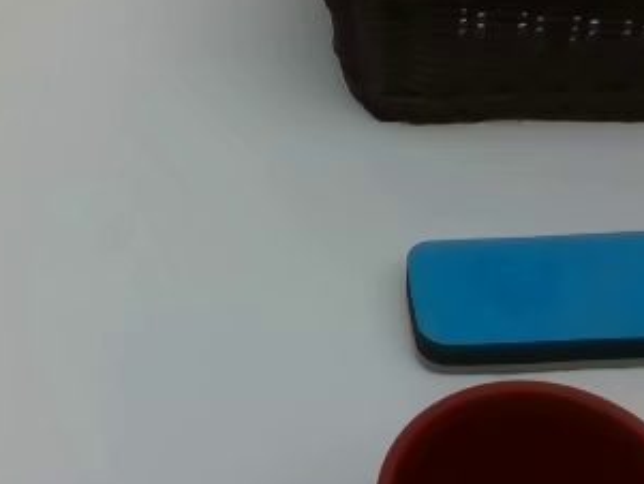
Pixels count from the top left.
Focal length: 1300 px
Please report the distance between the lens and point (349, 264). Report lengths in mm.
Estimated at 512 mm.
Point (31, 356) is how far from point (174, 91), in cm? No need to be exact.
About 16 cm.
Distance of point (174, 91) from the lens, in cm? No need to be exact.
Looks like 58 cm.
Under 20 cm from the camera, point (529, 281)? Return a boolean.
False
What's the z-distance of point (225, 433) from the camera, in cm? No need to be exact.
Approximately 45 cm.
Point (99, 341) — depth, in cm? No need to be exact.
Depth: 48 cm.
